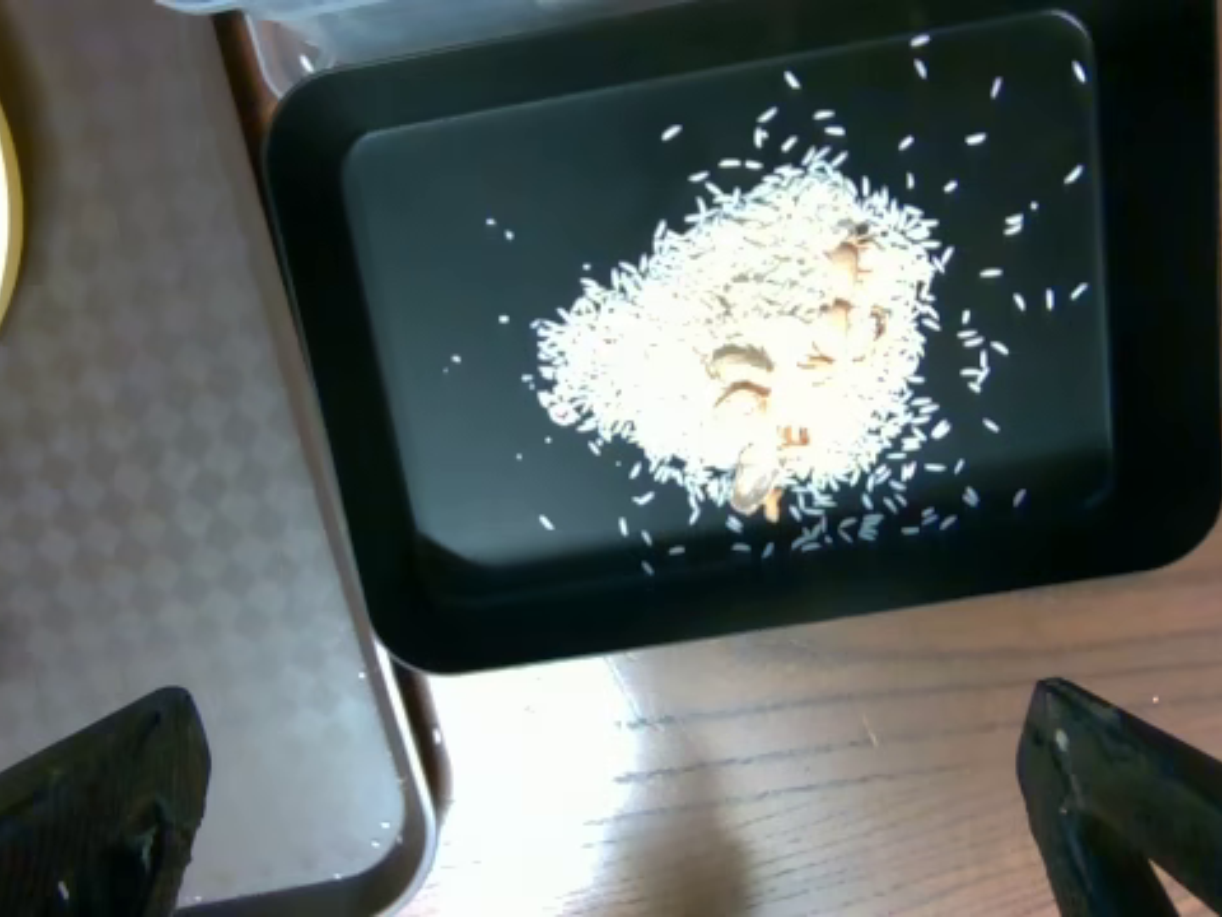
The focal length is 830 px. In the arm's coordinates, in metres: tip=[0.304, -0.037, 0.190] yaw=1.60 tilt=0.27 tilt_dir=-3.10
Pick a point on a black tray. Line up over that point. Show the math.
Black tray: pixel (446, 141)
Spot straight below the gripper: (600, 463)
Gap right in the picture ≈ -0.052 m
Gap up in the picture ≈ 0.109 m
Picture right, in the arm's axes = (cos(yaw), sin(yaw)) = (cos(1.60), sin(1.60)) = (-0.029, 1.000)
Picture up, in the arm's axes = (-sin(yaw), cos(yaw)) = (-1.000, -0.029)
Move = gap right · picture right + gap up · picture up = -0.052 · (-0.029, 1.000) + 0.109 · (-1.000, -0.029) = (-0.107, -0.055) m
New position = tip + move = (0.304, -0.037) + (-0.107, -0.055) = (0.197, -0.092) m
Distance to move = √((-0.107)² + (-0.055)²) = 0.120 m
Lined up to begin with (within 0.02 m)? 0.120 ≥ 0.02, so no
